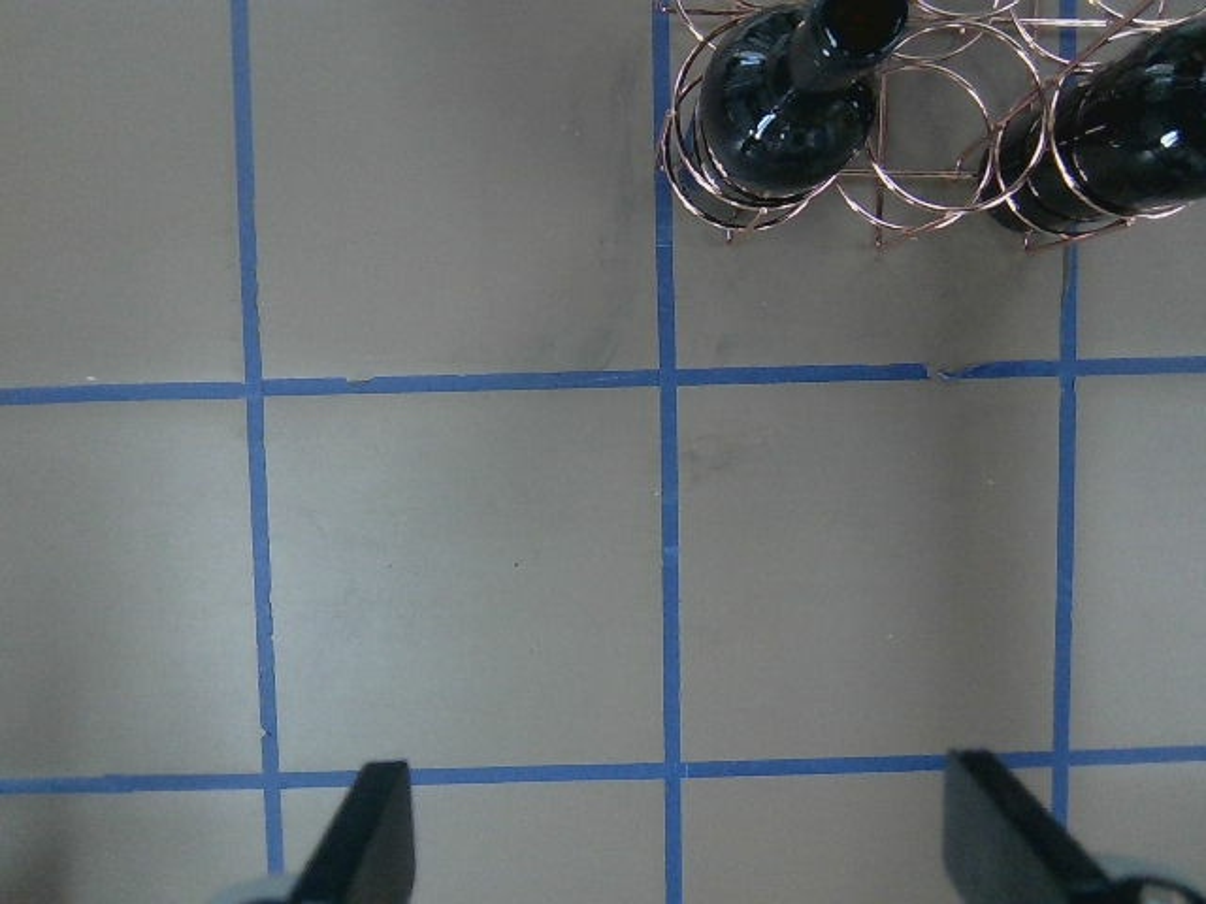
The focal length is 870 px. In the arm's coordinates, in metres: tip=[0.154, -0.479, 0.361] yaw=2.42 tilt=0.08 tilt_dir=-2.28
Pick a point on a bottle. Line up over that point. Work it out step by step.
Bottle: at (1127, 136)
Where the gripper would land: (631, 539)
Error right in the image ≈ 0.206 m
Error up in the image ≈ 0.182 m
Image right, in the arm's axes = (cos(yaw), sin(yaw)) = (cos(2.42), sin(2.42)) = (-0.751, 0.661)
Image up, in the arm's axes = (-sin(yaw), cos(yaw)) = (-0.661, -0.751)
Move = error right * image right + error up * image up = 0.206 * (-0.751, 0.661) + 0.182 * (-0.661, -0.751) = (-0.275, -0.001) m
New position = tip + move = (0.154, -0.479) + (-0.275, -0.001) = (-0.121, -0.480) m
Length of the move = sqrt((-0.275)^2 + (-0.001)^2) = 0.275 m
Lined up before the move (within 0.02 m)? 0.275 >= 0.02, so no
